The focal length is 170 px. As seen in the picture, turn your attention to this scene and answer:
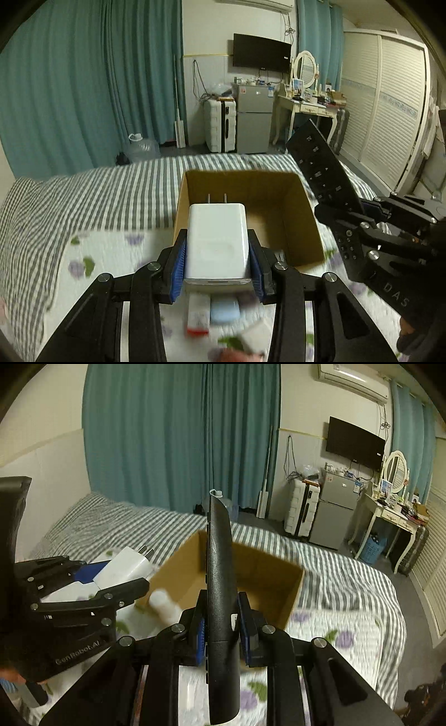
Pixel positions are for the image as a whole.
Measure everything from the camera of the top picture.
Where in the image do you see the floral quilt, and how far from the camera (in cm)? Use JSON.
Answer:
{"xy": [112, 250], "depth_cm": 29.0}

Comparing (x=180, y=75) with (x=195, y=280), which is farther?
(x=180, y=75)

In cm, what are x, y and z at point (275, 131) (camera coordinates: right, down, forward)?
(79.2, -79.4, 209.8)

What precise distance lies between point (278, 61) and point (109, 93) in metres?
2.061

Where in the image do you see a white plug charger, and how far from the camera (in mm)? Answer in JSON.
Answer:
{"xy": [217, 242], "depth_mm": 95}

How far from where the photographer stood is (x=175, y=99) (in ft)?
6.009

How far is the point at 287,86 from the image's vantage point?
1.638 meters

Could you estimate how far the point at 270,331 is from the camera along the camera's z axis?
0.195 metres

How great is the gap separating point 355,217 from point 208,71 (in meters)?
2.058

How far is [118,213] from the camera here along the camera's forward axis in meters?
0.355

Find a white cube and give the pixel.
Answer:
(254, 338)

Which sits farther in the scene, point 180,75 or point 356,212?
point 180,75

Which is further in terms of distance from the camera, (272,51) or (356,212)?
(272,51)

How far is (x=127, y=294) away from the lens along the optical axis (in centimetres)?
6.1

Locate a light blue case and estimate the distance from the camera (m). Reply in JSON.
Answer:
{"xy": [224, 310], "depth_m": 0.232}

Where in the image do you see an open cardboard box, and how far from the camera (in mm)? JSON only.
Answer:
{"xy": [287, 200], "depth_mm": 349}

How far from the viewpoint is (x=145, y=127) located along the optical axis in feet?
6.412

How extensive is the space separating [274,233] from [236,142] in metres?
1.617

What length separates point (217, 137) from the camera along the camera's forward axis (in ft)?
5.674

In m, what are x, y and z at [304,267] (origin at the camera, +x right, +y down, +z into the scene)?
(0.123, 0.106, 0.197)

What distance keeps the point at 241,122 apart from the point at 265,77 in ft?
2.439

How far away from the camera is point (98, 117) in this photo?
52.65 inches
